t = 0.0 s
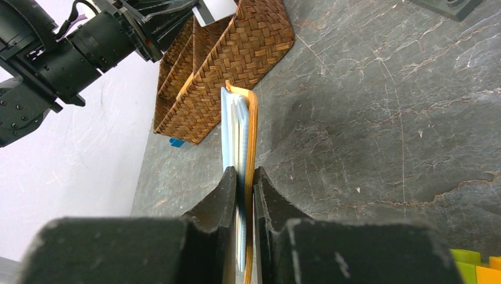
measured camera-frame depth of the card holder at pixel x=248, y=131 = 12.3 cm
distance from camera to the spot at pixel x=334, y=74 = 24.0 cm
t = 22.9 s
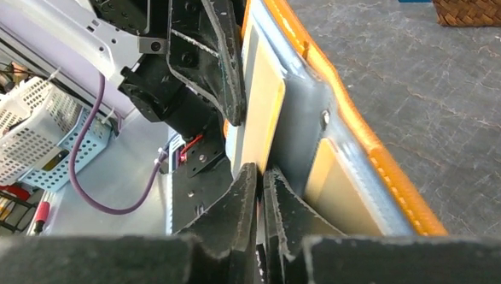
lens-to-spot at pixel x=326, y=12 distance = 55.2 cm
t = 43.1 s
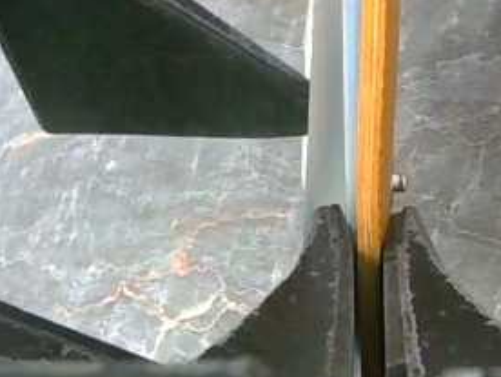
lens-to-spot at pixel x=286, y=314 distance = 9.4 cm
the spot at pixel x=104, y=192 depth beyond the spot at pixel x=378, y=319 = 35.4 cm
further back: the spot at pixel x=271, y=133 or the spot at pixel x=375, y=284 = The spot at pixel x=271, y=133
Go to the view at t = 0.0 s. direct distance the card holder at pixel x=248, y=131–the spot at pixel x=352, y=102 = 13.2 cm
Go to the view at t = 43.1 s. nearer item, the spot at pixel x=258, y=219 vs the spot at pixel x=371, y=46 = The spot at pixel x=371, y=46
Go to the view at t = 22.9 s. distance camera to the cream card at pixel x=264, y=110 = 13.8 cm
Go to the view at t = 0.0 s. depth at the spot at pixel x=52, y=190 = 70.2 cm
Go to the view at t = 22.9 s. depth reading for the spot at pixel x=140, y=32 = 33.4 cm
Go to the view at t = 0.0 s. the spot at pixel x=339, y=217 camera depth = 19.9 cm
